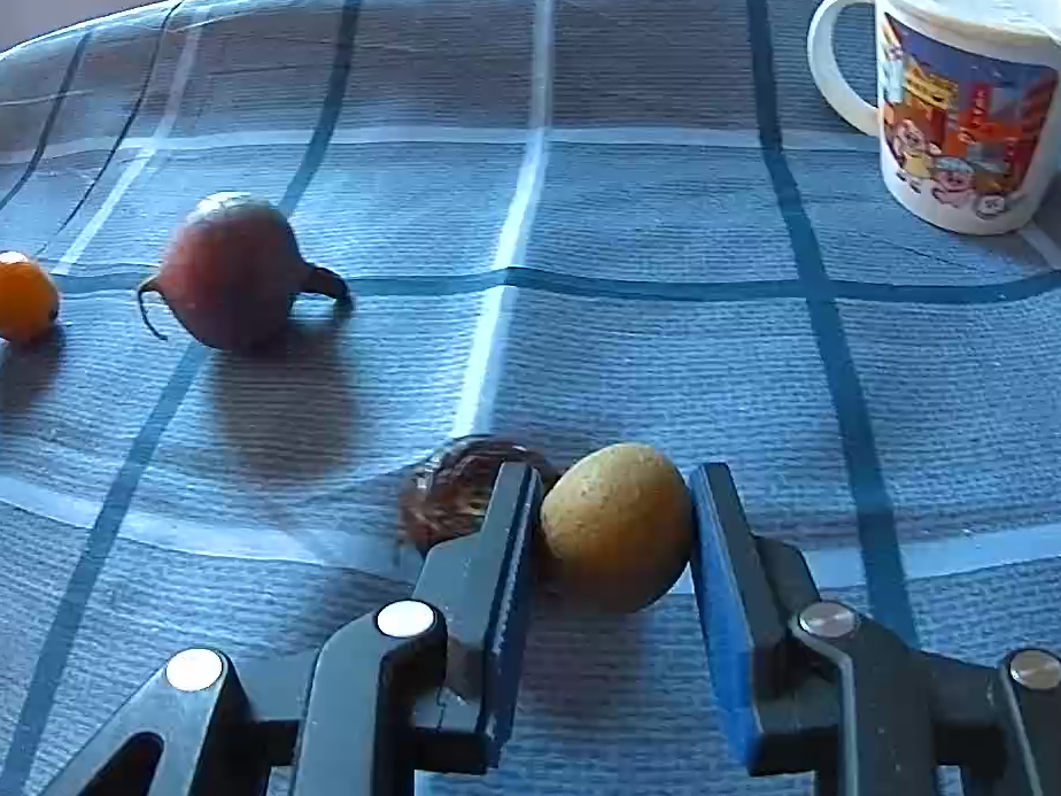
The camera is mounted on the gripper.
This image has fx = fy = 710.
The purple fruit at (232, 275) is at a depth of 0.189m.
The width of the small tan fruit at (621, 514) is 0.024m.
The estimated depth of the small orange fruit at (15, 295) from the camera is 0.202m.
